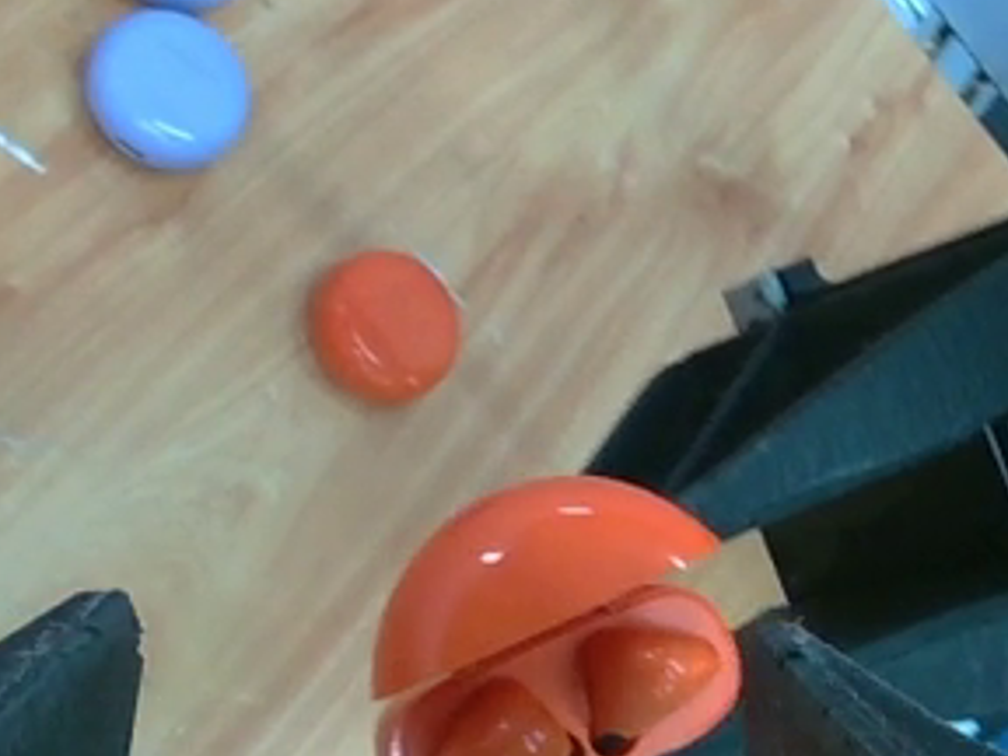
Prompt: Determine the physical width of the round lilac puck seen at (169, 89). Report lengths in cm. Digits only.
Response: 4.8

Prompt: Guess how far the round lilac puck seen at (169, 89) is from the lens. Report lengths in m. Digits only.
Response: 0.409

